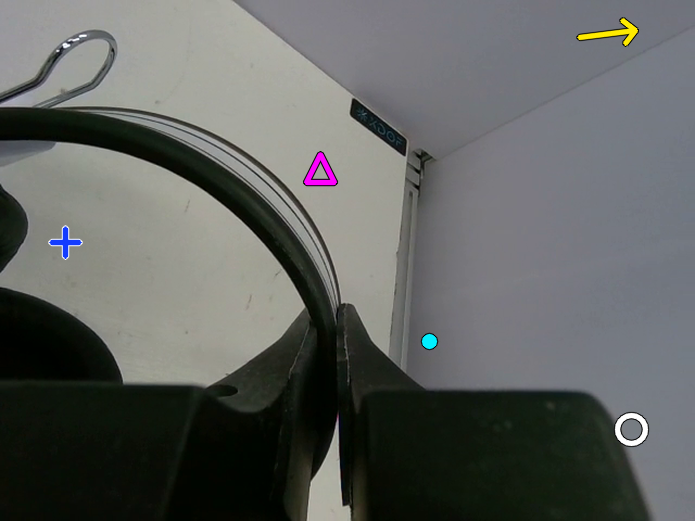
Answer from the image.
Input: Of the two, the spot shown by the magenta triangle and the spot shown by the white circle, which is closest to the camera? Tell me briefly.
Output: The spot shown by the white circle.
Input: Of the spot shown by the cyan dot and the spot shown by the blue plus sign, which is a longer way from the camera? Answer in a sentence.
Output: The spot shown by the cyan dot lies farther out.
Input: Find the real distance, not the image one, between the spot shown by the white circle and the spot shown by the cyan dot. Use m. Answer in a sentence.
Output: It comes to 0.239 meters.
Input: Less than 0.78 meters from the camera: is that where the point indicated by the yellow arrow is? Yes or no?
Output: Yes
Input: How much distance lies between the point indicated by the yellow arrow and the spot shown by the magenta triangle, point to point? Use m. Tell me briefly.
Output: Roughly 0.375 meters.
